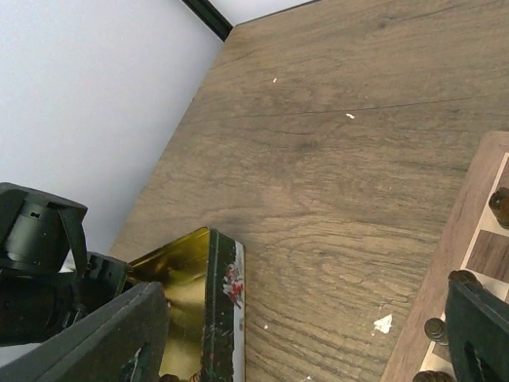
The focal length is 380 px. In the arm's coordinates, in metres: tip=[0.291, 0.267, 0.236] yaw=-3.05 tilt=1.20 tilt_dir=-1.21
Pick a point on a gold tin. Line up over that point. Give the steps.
Gold tin: pixel (223, 315)
Going straight down, the gripper lands: below the picture
Gap right in the picture: about -0.220 m
Gap up in the picture: about 0.084 m
Picture right, in the arm's axes = (cos(yaw), sin(yaw)) = (cos(-3.05), sin(-3.05)) = (-0.996, -0.091)
Picture up, in the arm's axes = (-sin(yaw), cos(yaw)) = (0.091, -0.996)
Move = gap right * picture right + gap up * picture up = -0.220 * (-0.996, -0.091) + 0.084 * (0.091, -0.996) = (0.227, -0.064) m
Goal = tip + move = (0.291, 0.267) + (0.227, -0.064) = (0.518, 0.203) m
Distance to move = sqrt(0.227^2 + (-0.064)^2) = 0.236 m
Lined up before the move (within 0.02 m)? 0.236 >= 0.02, so no
